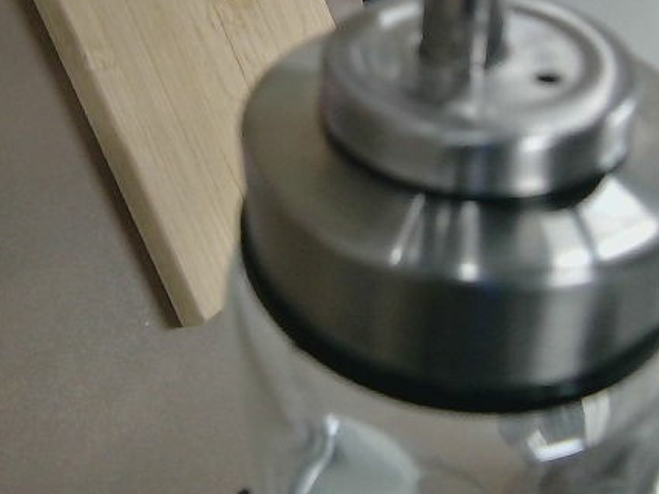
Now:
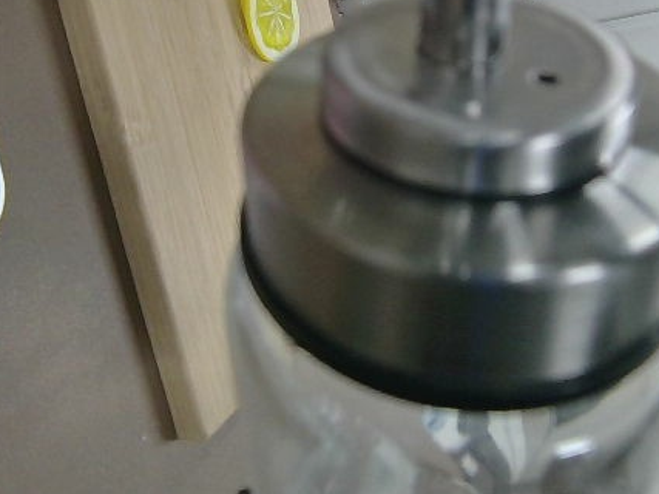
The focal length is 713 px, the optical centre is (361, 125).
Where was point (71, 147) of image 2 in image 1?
[43, 79]
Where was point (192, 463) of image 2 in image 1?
[201, 348]
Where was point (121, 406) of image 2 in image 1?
[120, 295]
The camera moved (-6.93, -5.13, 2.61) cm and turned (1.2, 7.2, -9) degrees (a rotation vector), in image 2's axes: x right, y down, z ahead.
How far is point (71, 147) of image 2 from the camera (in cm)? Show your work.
In image 1: (43, 79)
Lens distortion: small
Without the rotation = (43, 79) rotated by (-1.2, -7.2, 9) degrees = (-59, 32)
Parallax in x = -59 − 71 = -130 px
Pixels from centre = -59 − 361 = -420 px
Depth = (focal length × move right − pixels from centre × move ahead) ÷ parallax = (713 × (-6.93) − (-420) × 2.61) ÷ (-130) = (-4941.09 − (-1096.2)) ÷ (-130) = -3844.89 ÷ (-130) = 29.6 cm
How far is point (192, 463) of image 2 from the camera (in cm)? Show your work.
In image 1: (201, 348)
Lens distortion: small
Without the rotation = (201, 348) rotated by (-1.2, -7.2, 9) degrees = (66, 337)
Parallax in x = 66 − 192 = -126 px
Pixels from centre = 66 − 361 = -295 px
Depth = (focal length × move right − pixels from centre × move ahead) ÷ parallax = (713 × (-6.93) − (-295) × 2.61) ÷ (-126) = (-4941.09 − (-769.95)) ÷ (-126) = -4171.14 ÷ (-126) = 33.1 cm
